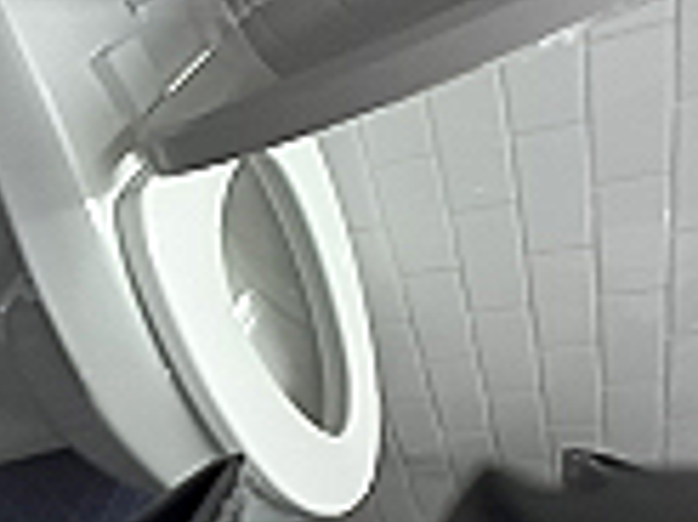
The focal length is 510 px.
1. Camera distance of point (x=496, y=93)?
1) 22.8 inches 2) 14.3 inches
1
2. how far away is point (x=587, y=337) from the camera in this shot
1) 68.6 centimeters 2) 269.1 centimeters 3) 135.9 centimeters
1
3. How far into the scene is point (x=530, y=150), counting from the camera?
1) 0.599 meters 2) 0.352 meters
1
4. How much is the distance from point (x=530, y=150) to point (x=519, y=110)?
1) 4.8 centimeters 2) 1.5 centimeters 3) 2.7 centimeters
1
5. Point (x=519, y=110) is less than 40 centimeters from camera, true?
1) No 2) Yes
1
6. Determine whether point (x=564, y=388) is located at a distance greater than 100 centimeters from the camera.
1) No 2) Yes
1
